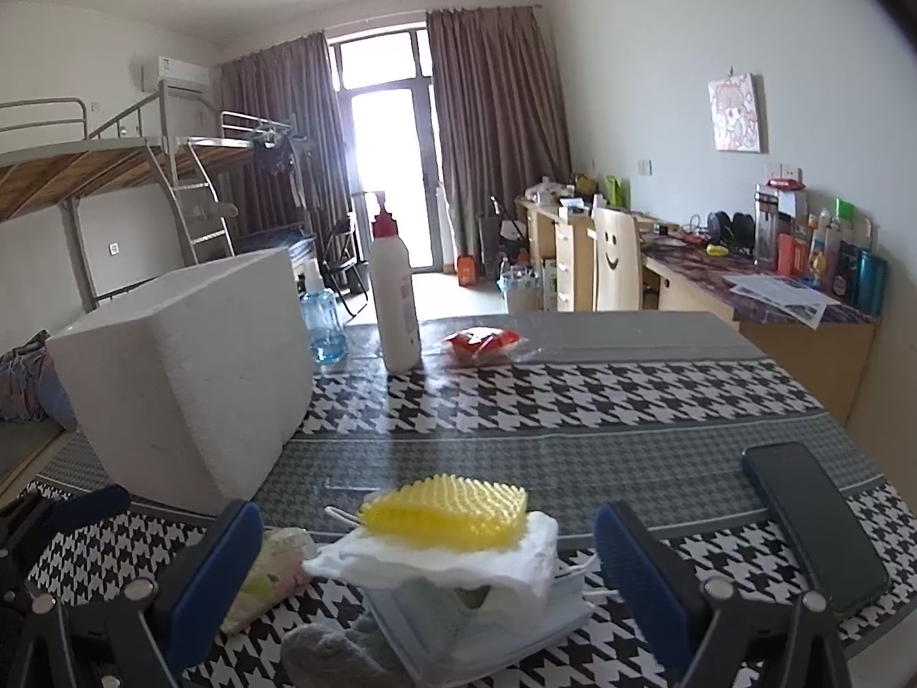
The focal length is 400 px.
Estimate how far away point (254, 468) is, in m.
0.285
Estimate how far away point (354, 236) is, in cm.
324.9
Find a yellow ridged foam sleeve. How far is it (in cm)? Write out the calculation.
Position in the image: (446, 510)
Edge pixels: (362, 505), (525, 518)
Size in pixels = sqrt((525 - 362)^2 + (518 - 505)^2) = 164 px
Physical size: about 7.2 cm
Distance = focal length * physical size / size in pixels = 400 * 7.2 / 164 = 17.6 cm
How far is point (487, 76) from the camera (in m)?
2.821
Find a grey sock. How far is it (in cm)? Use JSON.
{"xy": [352, 668], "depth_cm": 13.6}
